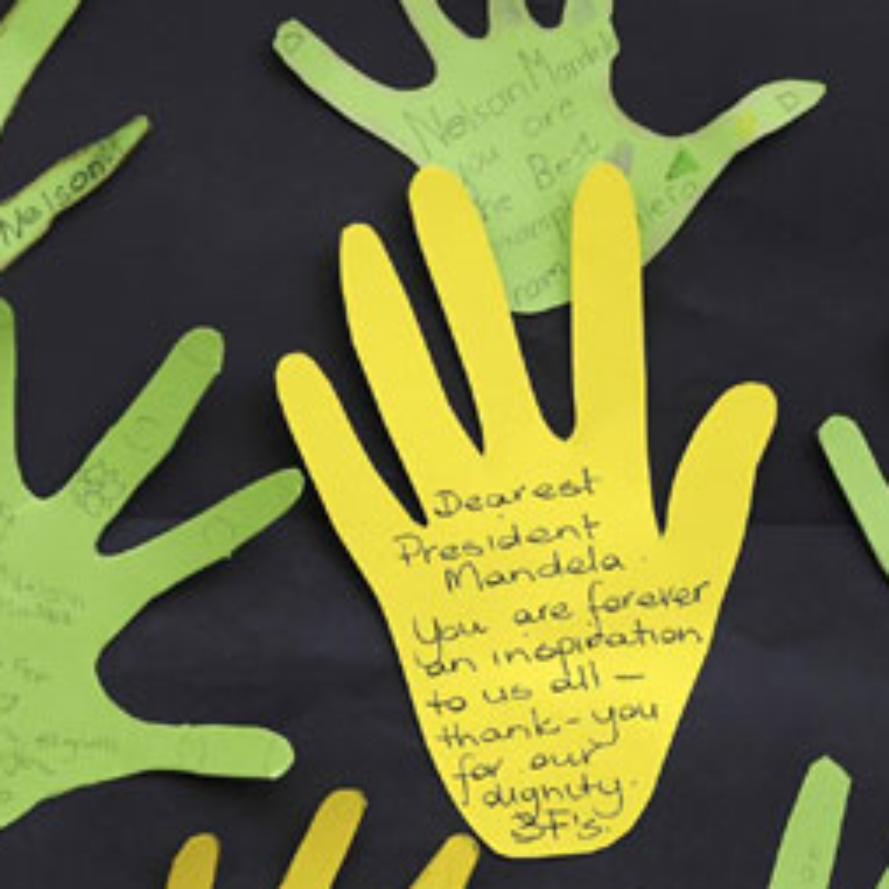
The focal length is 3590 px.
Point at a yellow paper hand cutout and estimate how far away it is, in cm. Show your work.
Position in the image: (530, 530)
Opposite edges: (446, 173), (593, 845)
Size in pixels = √((593 − 446)² + (845 − 173)²) = 688 px
Physical size ≈ 17.7 cm
Distance = focal length × physical size / size in pixels = 3590 × 17.7 / 688 = 92.4 cm
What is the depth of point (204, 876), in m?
0.913
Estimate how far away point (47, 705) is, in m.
0.905
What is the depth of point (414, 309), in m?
0.919
